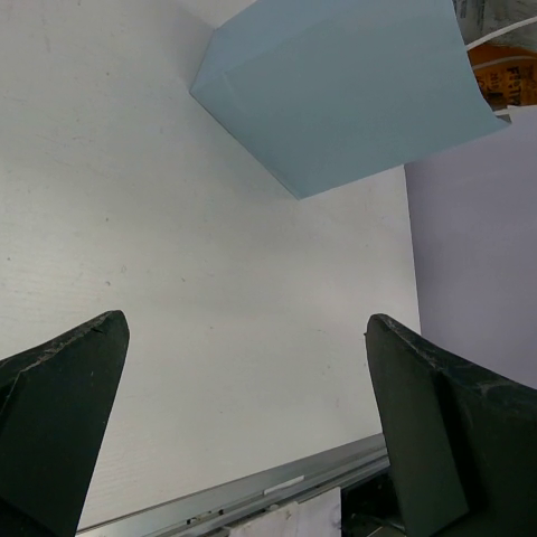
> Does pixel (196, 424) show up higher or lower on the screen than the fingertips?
lower
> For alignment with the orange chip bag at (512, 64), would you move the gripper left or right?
right
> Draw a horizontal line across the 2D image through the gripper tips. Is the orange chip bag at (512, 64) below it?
no
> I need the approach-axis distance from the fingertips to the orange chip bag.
311 millimetres
